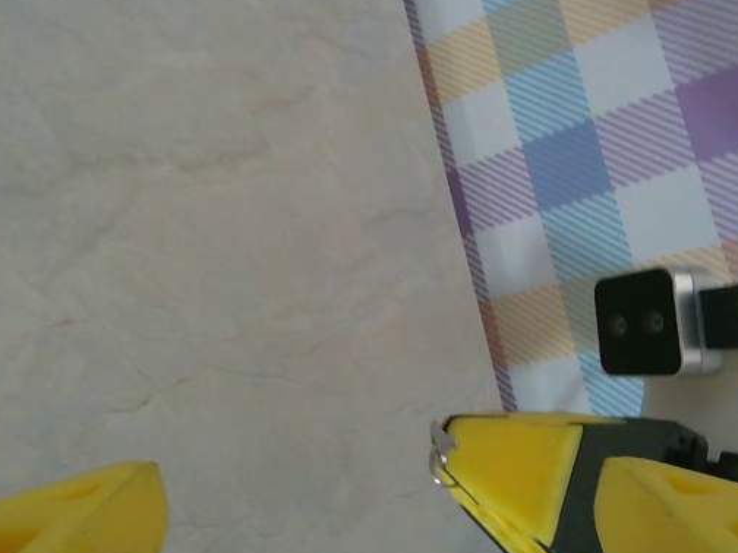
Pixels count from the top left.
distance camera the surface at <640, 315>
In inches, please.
Estimated at 8.7 inches.
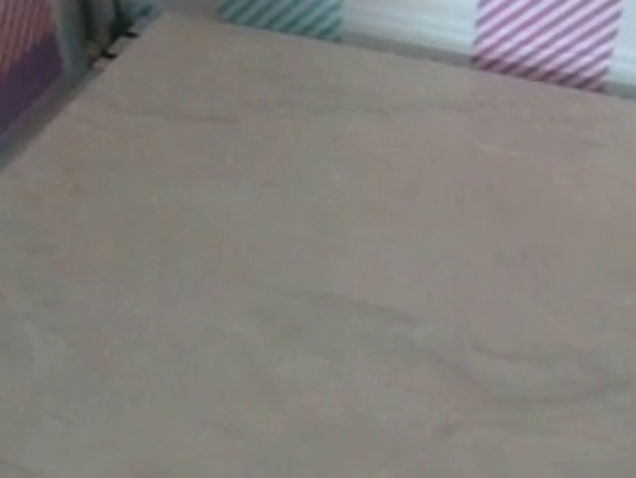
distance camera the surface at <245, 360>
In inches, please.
Estimated at 15.4 inches.
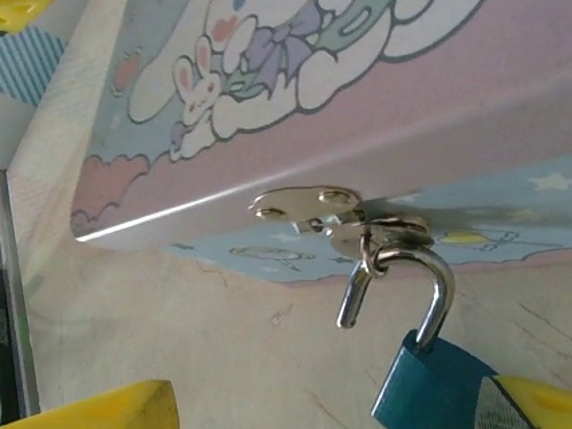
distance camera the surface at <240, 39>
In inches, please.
Estimated at 4.1 inches.
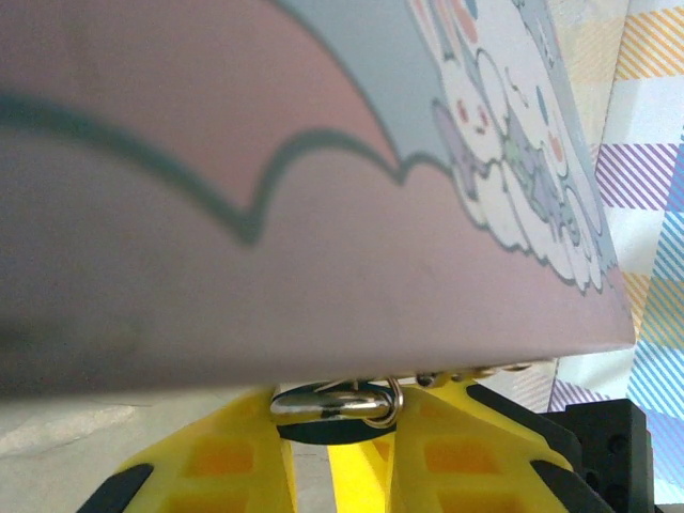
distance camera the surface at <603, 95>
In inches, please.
Estimated at 19.9 inches.
